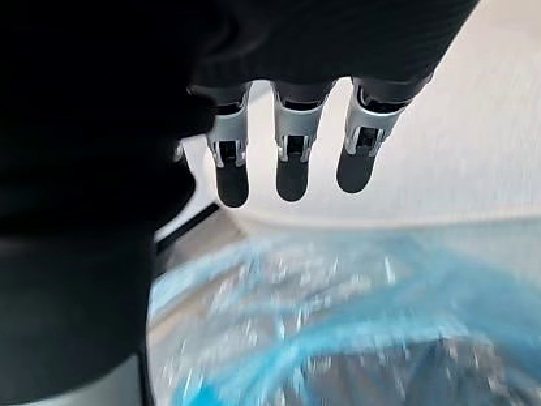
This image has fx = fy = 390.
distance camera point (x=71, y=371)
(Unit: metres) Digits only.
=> 0.057
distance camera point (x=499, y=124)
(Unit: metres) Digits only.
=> 0.235
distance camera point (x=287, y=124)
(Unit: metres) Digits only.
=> 0.134
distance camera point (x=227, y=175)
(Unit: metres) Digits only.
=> 0.155
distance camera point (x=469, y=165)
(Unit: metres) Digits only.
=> 0.246
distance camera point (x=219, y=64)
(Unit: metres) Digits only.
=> 0.068
